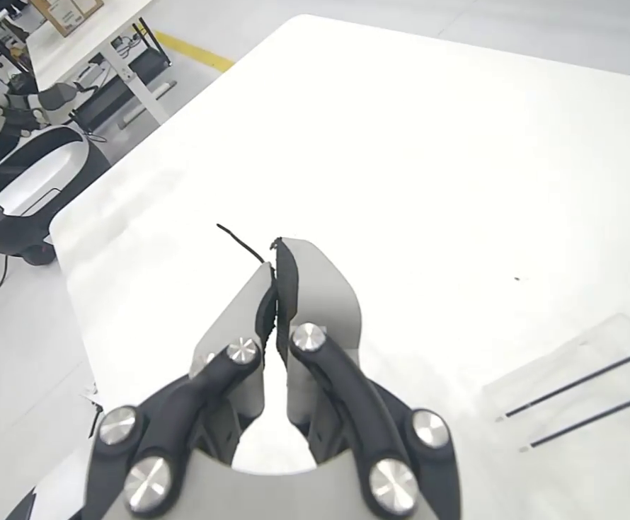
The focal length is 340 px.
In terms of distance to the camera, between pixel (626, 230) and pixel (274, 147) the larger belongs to pixel (274, 147).
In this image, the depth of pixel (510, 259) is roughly 27.3 centimetres.
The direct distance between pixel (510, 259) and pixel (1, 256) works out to 250.8 centimetres.
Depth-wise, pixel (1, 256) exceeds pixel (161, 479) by 165.6 centimetres.
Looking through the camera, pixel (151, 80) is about 208.8 centimetres away.
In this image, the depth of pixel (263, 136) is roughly 43.4 centimetres.
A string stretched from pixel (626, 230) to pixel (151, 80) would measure 257.8 centimetres.
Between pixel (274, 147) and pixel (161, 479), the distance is 41.0 centimetres.
